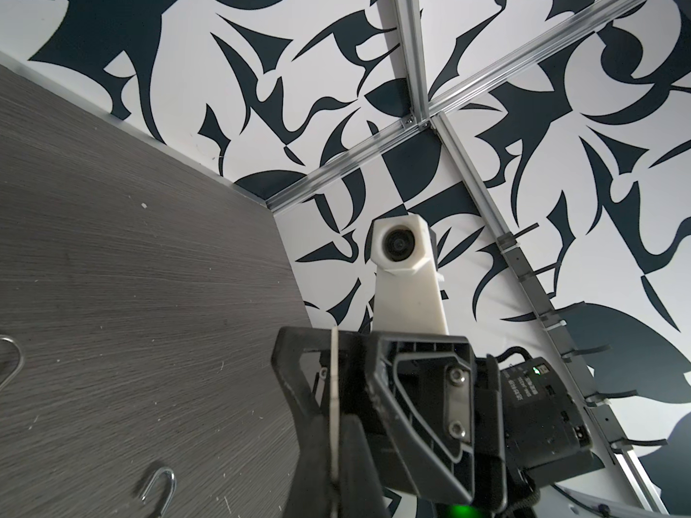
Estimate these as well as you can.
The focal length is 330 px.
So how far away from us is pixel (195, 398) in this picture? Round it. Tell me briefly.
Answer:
Close to 14 inches.
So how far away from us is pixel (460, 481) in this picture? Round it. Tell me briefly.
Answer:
Close to 5 inches.
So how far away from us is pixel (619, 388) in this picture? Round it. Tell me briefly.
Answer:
Close to 24 inches.
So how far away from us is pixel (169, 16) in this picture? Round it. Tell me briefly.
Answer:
Close to 15 inches.
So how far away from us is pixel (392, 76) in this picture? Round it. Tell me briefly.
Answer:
Close to 25 inches.
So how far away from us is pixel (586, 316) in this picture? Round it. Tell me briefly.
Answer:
Close to 25 inches.
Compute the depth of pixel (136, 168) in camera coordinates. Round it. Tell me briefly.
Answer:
16 inches, roughly.
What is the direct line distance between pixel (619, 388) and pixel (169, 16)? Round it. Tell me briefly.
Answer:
Straight line: 35 inches.
